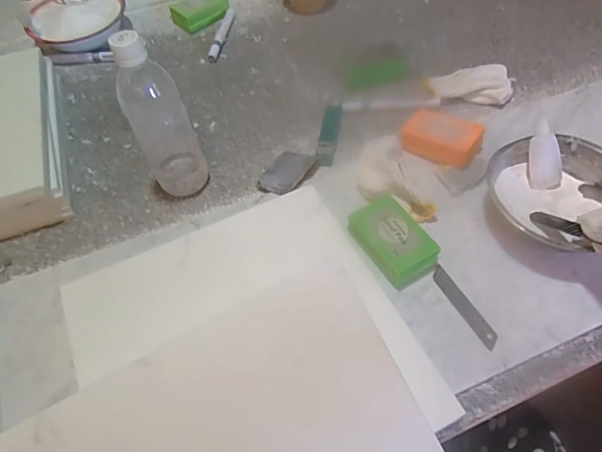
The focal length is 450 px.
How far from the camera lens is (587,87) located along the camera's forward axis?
64.2 cm

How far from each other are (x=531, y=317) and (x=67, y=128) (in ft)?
2.20

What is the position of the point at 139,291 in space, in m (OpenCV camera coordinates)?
(-0.168, 0.068, 0.472)

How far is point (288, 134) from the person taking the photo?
647 mm

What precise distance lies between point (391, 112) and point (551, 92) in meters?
0.24

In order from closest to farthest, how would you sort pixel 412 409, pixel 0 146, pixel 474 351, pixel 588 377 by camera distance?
pixel 412 409, pixel 474 351, pixel 0 146, pixel 588 377

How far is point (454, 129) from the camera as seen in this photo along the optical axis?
56.5cm

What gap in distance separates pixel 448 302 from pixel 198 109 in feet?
1.50

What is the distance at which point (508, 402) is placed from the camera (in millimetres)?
420

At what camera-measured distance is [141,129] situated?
505 millimetres

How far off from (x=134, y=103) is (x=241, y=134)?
7.57 inches

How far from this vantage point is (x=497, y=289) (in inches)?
18.62

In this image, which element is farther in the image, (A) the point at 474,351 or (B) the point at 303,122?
(B) the point at 303,122

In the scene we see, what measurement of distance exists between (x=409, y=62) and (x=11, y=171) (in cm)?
59.2

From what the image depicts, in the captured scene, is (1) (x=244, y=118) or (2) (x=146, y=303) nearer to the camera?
(2) (x=146, y=303)

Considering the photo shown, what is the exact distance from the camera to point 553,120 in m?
0.61

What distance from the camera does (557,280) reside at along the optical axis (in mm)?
473

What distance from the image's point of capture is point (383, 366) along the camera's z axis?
375mm

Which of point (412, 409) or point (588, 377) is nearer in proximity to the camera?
point (412, 409)

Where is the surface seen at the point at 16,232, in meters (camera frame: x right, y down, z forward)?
(-0.348, 0.008, 0.562)

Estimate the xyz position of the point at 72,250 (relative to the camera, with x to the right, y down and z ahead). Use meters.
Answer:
(-0.273, 0.029, 0.544)

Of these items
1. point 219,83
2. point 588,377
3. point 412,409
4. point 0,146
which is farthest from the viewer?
point 588,377

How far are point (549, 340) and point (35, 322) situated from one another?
53.5 centimetres
